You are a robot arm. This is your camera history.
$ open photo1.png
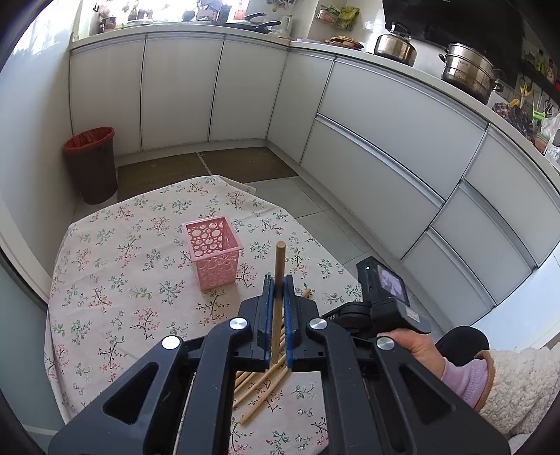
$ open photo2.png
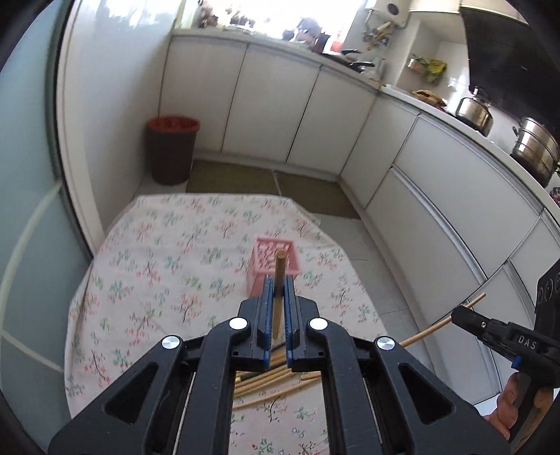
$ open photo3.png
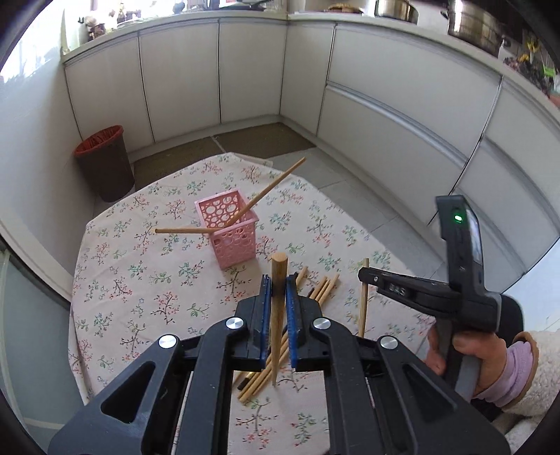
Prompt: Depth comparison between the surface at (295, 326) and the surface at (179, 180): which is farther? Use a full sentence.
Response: Checking the surface at (295, 326) against the surface at (179, 180), the farther from the camera turns out to be the surface at (179, 180).

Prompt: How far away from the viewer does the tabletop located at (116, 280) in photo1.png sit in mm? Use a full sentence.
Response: The range from the camera to the tabletop located at (116, 280) in photo1.png is 310 millimeters.

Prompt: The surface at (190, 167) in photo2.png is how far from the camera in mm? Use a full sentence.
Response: In camera coordinates, the surface at (190, 167) in photo2.png has a depth of 1044 millimeters.

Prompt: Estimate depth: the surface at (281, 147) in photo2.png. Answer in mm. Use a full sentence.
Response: The surface at (281, 147) in photo2.png is at a depth of 1241 millimeters.

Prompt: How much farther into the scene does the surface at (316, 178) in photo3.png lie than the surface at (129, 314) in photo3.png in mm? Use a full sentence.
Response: The distance from the camera to the surface at (316, 178) in photo3.png exceeds that to the surface at (129, 314) in photo3.png by 708 millimeters.

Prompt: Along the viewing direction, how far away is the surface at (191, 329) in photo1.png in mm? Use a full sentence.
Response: The distance from the camera to the surface at (191, 329) in photo1.png is 298 millimeters.

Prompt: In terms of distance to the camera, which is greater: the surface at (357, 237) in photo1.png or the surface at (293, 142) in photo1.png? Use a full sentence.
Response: Between the surface at (357, 237) in photo1.png and the surface at (293, 142) in photo1.png, the greater distance from the camera belongs to the surface at (293, 142) in photo1.png.

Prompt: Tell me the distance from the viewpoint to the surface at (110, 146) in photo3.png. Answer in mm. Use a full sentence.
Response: The depth of the surface at (110, 146) in photo3.png is 637 millimeters.

